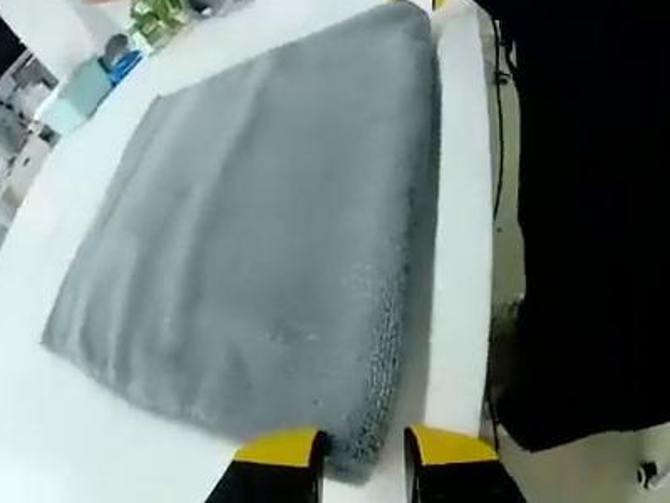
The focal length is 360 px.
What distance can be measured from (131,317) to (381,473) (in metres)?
0.191

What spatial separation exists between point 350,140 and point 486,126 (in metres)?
0.082

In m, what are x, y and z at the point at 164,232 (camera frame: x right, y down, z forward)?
(-0.128, -0.015, 0.244)

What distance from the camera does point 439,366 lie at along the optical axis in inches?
5.26

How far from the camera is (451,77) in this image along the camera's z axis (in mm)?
215

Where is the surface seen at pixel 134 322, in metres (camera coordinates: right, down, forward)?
(-0.138, 0.046, 0.212)

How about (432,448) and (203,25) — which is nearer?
(432,448)

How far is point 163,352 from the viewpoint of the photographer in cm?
18.7

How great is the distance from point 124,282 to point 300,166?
0.531 ft

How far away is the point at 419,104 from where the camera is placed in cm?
20.4

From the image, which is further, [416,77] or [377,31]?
[377,31]

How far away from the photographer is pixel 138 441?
0.568 ft

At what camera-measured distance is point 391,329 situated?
5.55 inches

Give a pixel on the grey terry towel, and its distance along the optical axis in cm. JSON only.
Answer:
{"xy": [258, 220], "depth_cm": 20.5}

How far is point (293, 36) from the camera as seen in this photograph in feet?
1.145

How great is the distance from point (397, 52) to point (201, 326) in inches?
9.29

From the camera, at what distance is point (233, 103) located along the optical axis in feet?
0.994

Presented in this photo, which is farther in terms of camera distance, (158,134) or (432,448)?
(158,134)
